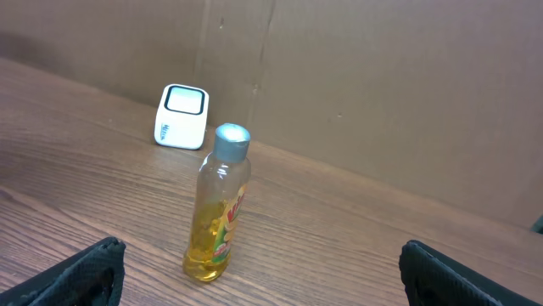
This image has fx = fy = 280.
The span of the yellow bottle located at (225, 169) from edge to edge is 1.6 inches.
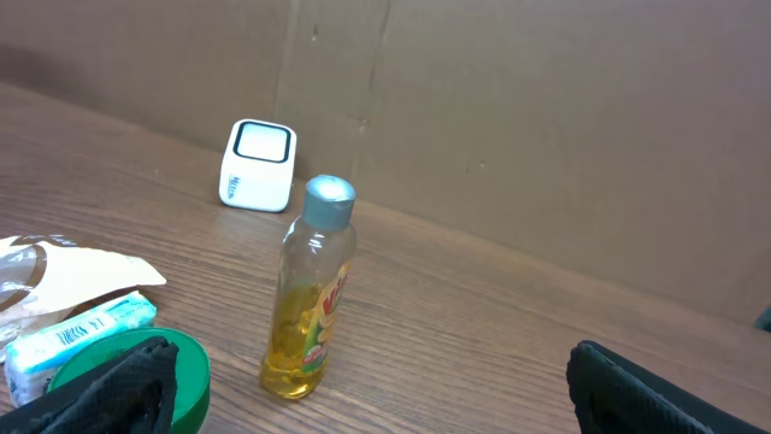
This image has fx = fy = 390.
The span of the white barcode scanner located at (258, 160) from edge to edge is 3.4 inches.
